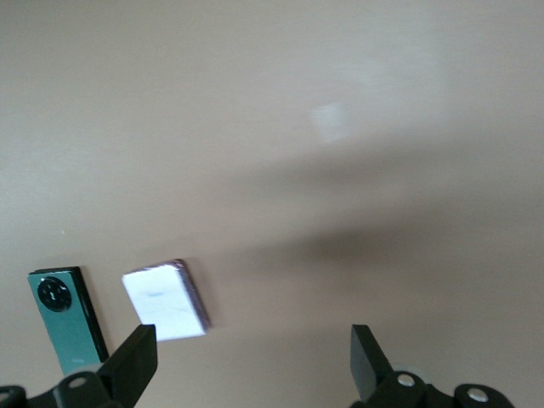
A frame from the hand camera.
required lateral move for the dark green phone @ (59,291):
left
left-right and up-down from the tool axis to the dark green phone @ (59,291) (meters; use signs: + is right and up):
-0.246, -0.057
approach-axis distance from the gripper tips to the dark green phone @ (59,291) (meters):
0.220
